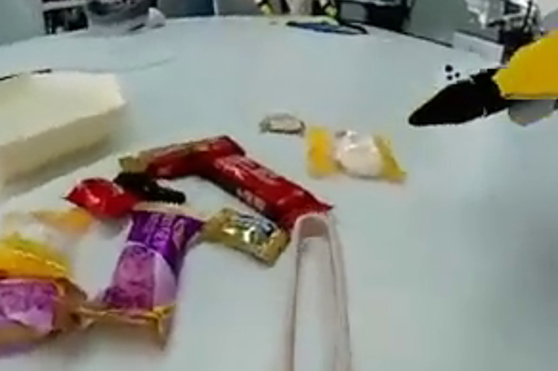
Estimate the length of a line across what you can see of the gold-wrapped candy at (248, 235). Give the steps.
Actual span ~ 4.3 cm
Edges: (207, 220), (284, 248)
Span in the image = sqrt((284 - 207)**2 + (248 - 220)**2) = 82 px
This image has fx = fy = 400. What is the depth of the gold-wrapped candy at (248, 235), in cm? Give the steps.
Distance from the camera = focal length * actual span / span in the image = 400 * 4.3 / 82 = 21.0 cm
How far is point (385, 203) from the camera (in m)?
0.270
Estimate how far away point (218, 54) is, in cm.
65.8
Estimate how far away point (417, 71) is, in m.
0.798
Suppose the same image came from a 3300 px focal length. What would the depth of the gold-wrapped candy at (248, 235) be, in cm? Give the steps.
Distance from the camera = focal length * actual span / span in the image = 3300 * 4.3 / 82 = 173.0 cm
